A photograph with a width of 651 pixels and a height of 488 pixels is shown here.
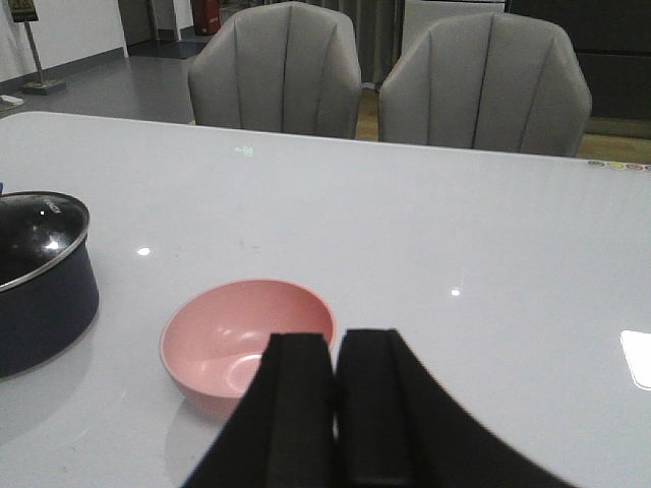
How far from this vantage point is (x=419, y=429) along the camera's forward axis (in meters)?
0.079

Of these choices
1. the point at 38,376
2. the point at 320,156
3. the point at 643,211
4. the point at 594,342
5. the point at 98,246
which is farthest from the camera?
the point at 320,156

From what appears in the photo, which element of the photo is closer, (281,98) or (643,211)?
(643,211)

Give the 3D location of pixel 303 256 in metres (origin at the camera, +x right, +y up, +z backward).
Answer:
(-0.022, -0.029, -0.588)

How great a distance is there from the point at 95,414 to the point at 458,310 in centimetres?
33.9

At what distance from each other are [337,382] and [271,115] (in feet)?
4.575

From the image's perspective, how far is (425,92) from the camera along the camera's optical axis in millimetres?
1242

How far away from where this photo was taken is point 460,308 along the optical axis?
50.7cm

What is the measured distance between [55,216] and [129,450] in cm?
26.9

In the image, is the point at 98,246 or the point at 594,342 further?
the point at 98,246

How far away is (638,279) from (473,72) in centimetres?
81.9

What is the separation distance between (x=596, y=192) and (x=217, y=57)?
1.011 metres

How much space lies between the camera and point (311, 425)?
0.083 m

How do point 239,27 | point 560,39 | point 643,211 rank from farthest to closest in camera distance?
point 239,27 → point 560,39 → point 643,211

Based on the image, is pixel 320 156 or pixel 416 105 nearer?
pixel 320 156

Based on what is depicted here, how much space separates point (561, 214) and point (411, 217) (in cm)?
20.1

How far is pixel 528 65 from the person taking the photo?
46.45 inches

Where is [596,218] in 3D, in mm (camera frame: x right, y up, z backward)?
(361, 19, -665)

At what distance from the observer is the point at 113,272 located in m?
0.561

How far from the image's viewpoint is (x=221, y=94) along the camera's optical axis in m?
1.382

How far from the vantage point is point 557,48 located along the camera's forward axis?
114.3 cm

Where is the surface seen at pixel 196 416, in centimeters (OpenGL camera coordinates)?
(-9.9, -14.4, -39.5)

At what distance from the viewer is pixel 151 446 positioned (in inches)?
14.64
